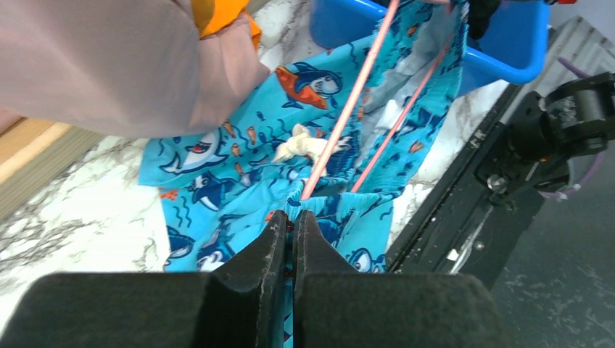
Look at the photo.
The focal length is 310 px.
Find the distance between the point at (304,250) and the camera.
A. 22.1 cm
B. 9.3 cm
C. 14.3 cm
B. 9.3 cm
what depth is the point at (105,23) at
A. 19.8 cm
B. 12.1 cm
B. 12.1 cm
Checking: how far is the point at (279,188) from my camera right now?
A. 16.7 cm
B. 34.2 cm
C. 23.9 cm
B. 34.2 cm
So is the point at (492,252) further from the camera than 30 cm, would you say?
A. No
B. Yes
B. Yes
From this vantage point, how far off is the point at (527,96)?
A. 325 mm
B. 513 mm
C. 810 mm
B. 513 mm
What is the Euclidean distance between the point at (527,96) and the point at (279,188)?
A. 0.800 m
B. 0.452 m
B. 0.452 m
